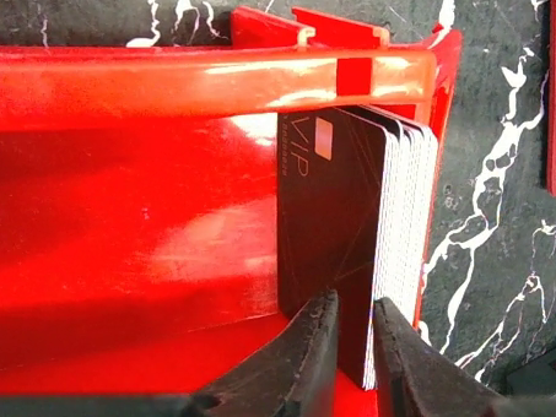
[request] What's the distance to the spot at (x=319, y=135) from the camera position? Give it in centimeters. Tell me briefly.
[reply] Depth: 15.3 cm.
[request] Estimate the distance between the camera and the spot at (x=242, y=6). Give it in centimeters. Tell me briefly.
[reply] Somewhere near 16.1 cm.
[request] What is the distance between the camera and the spot at (x=543, y=254)? Give it in centimeters. Tell me briefly.
[reply] About 24.7 cm.
[request] What is the depth value of the spot at (x=486, y=212)? Give it in centimeters. Answer in a sentence.
[reply] It's roughly 22.3 cm from the lens.
[request] Report the depth value at the spot at (x=478, y=174). Give it in centimeters. Tell me briefly.
[reply] 21.3 cm from the camera.
[request] At what distance from the camera does the spot at (x=490, y=147) appear? Give it in centimeters. Tell me briefly.
[reply] Approximately 21.0 cm.
[request] Please estimate how far the spot at (x=319, y=135) lies from the spot at (x=431, y=23). Give it in centimeters. Tell me briefly.
[reply] roughly 6.5 cm
[request] The spot at (x=431, y=23) — depth? Give it in centimeters. Tell me briefly.
[reply] 18.0 cm from the camera.
